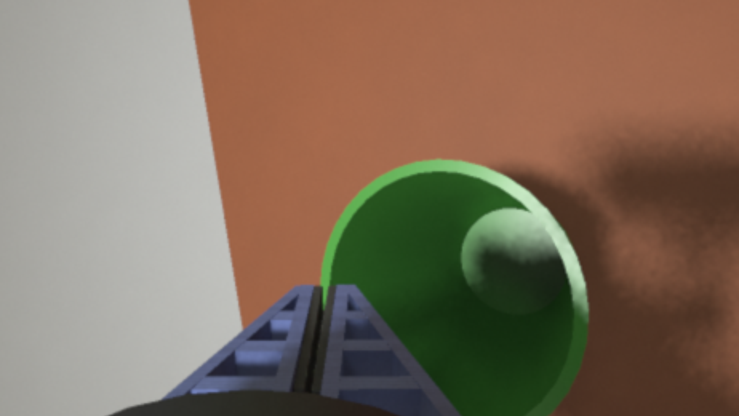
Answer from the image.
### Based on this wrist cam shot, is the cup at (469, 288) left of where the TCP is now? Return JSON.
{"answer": false}

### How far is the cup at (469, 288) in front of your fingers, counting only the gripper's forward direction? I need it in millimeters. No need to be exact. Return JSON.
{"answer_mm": 103}

